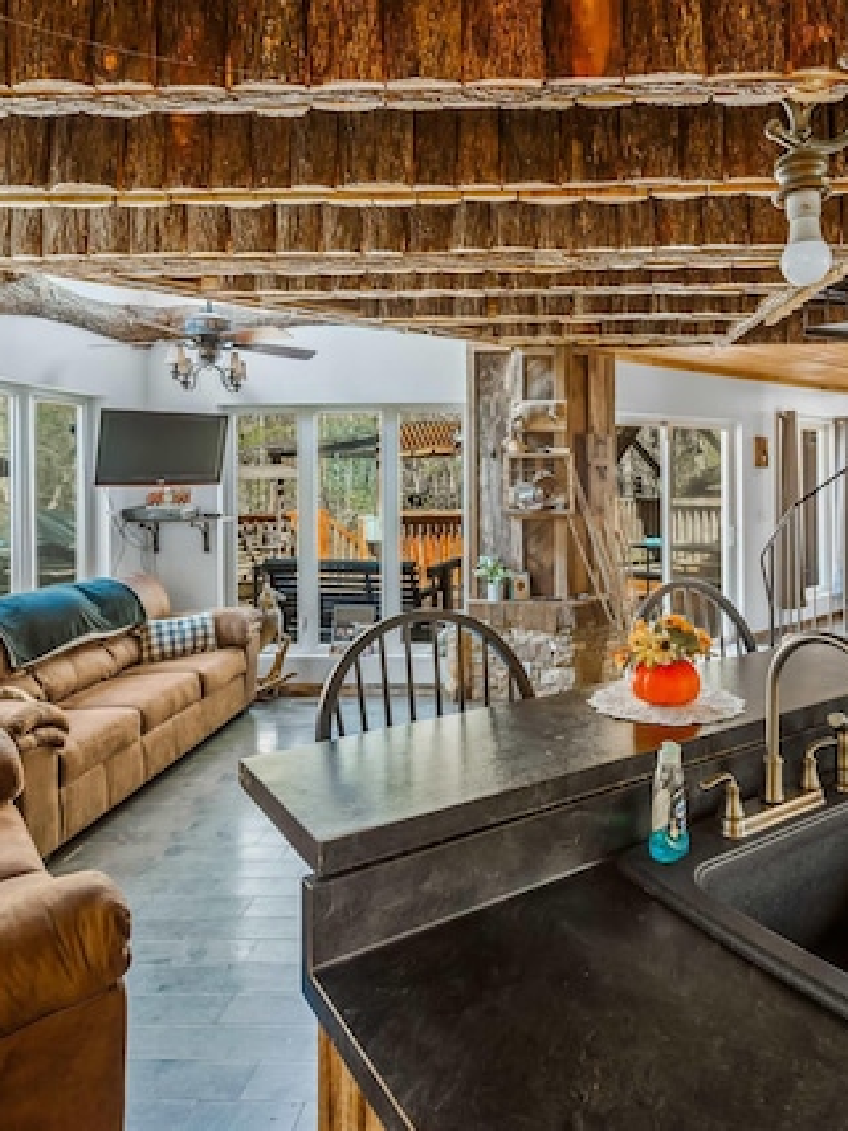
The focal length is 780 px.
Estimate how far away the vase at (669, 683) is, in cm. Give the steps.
Edges: (630, 683), (701, 683)
Physical size ≈ 15.1 cm
Apparent size = 701 - 630 = 71 px
Depth = focal length × physical size / apparent size = 780 × 15.1 / 71 = 165.9 cm
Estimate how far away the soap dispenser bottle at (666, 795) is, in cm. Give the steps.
Edges: (668, 740), (668, 865)
Physical size ≈ 20.4 cm
Apparent size = 865 - 740 = 125 px
Depth = focal length × physical size / apparent size = 780 × 20.4 / 125 = 127.3 cm
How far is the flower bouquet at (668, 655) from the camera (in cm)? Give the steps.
Edges: (668, 614), (668, 707)
Physical size ≈ 20.2 cm
Apparent size = 707 - 614 = 93 px
Depth = focal length × physical size / apparent size = 780 × 20.2 / 93 = 169.4 cm
